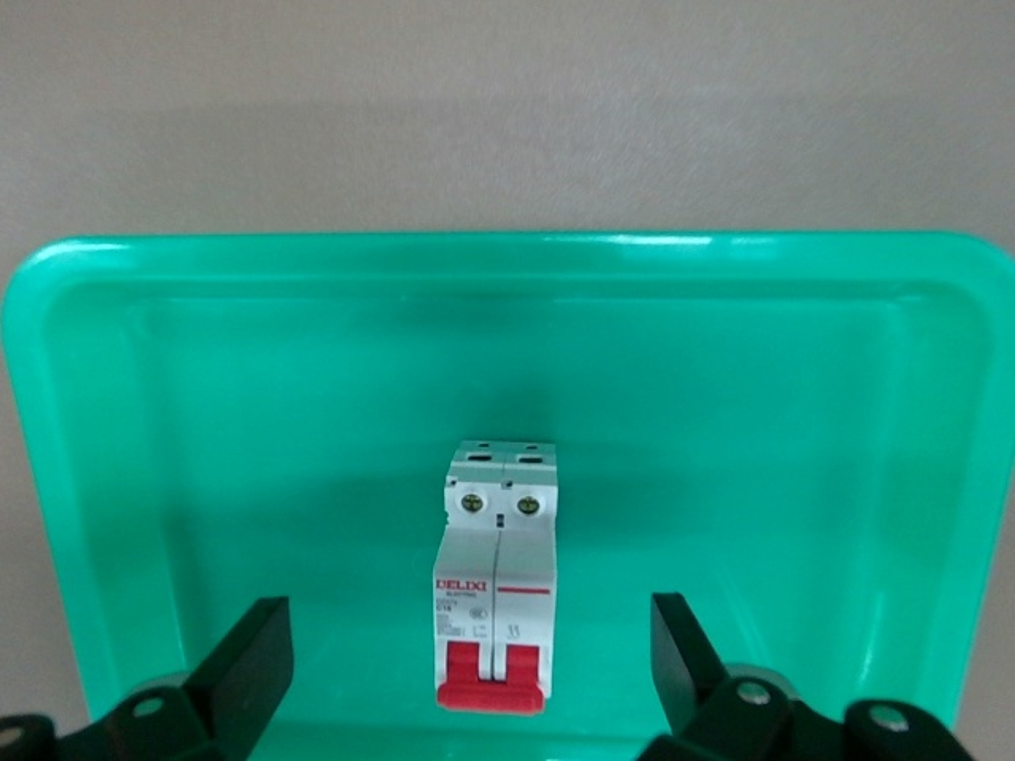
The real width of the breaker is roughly 3.5 centimetres.
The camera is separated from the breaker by 17.7 centimetres.
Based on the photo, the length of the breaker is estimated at 8.6 centimetres.
